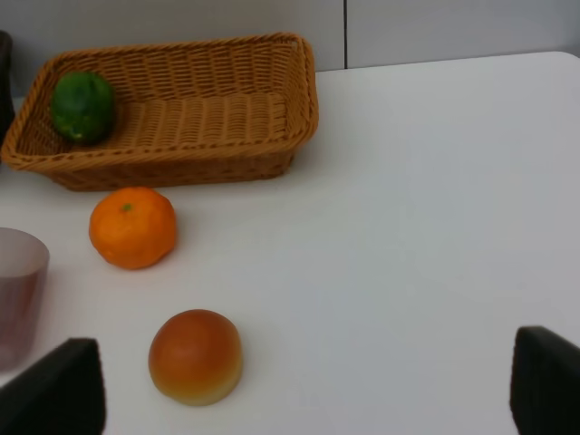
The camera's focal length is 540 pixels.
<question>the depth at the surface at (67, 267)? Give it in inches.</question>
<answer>I'd estimate 18.7 in.</answer>
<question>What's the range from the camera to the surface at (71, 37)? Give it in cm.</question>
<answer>Roughly 58.5 cm from the viewpoint.</answer>
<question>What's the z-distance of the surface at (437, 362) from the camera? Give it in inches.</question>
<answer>It's 15.1 in away.</answer>
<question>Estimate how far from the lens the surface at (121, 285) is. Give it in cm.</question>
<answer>Around 45.6 cm.</answer>
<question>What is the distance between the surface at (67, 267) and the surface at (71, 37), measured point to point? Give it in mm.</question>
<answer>Best guess: 262 mm.</answer>
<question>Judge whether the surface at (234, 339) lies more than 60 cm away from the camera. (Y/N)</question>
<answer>N</answer>
